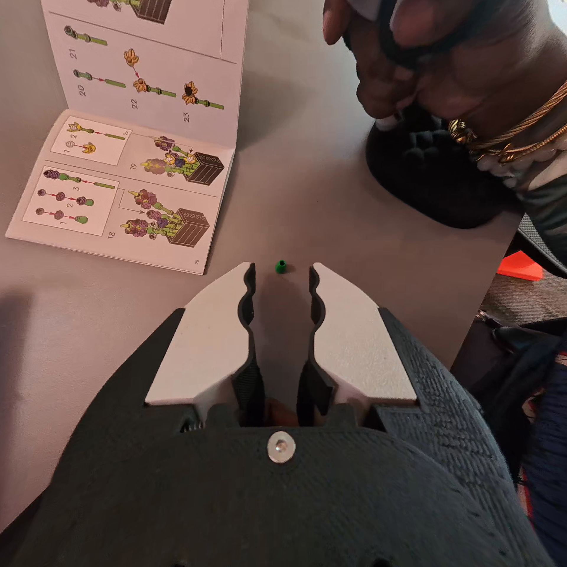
<question>Which of point (190, 344) and point (156, 218) is at the front, depth-wise?</question>
<answer>Point (190, 344).</answer>
<question>distance between the open instruction booklet near (147, 147) and point (368, 84)?</question>
<answer>15.1cm.</answer>
<question>From the viewpoint of this shot, is point (547, 358) under 9cm away?</question>
<answer>No.</answer>
<question>I'd like to know which is nearer the camera: point (304, 327) or point (362, 149).</question>
<answer>Point (304, 327).</answer>
<question>Camera-to-open instruction booklet near (147, 147) range?</question>
<answer>16.9cm.</answer>
<question>From this vantage point, how far off is point (368, 84)?</question>
<answer>14.3cm.</answer>
<question>What's the distance from my viewpoint to point (108, 264)?</question>
<answer>15.1cm.</answer>
